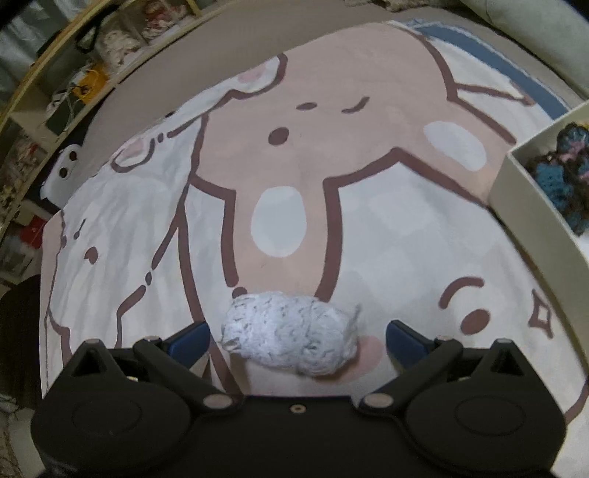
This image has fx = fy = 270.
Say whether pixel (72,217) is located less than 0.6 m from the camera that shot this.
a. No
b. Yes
b. Yes
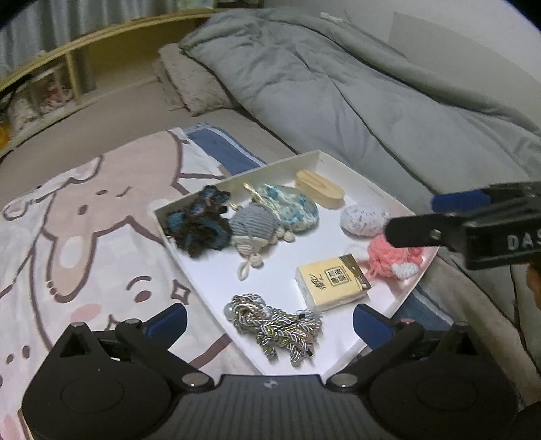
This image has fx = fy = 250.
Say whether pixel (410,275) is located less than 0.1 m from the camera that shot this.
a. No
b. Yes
a. No
